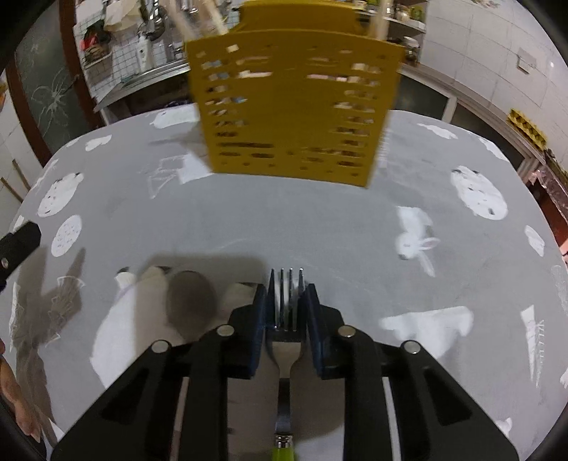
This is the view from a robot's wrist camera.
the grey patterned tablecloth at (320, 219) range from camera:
16.6 centimeters
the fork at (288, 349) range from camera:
10.4 centimeters
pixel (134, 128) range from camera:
27.2 centimeters
